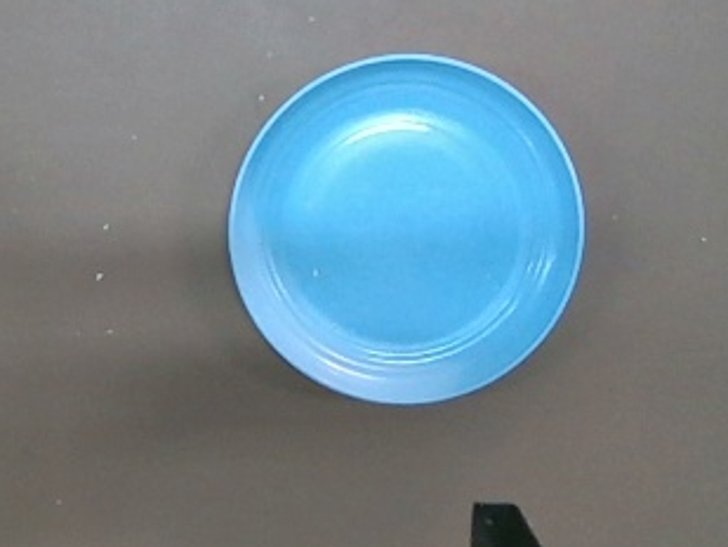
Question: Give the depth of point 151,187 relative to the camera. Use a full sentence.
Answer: The picture puts point 151,187 at a depth of 20.6 in.

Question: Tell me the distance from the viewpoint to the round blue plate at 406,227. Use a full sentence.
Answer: The scene depth at the round blue plate at 406,227 is 21.0 in.

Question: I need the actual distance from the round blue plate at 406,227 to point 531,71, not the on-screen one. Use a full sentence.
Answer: The round blue plate at 406,227 and point 531,71 are 4.5 in apart.

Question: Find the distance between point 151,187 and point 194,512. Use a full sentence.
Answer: From point 151,187 to point 194,512 it is 7.9 in.

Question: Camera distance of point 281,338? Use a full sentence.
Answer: In this image, the depth of point 281,338 is roughly 20.9 in.

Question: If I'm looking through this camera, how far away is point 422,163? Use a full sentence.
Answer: Relative to the camera, point 422,163 sits at a depth of 20.7 in.

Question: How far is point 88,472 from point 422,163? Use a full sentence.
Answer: The direct distance between point 88,472 and point 422,163 works out to 10.8 in.

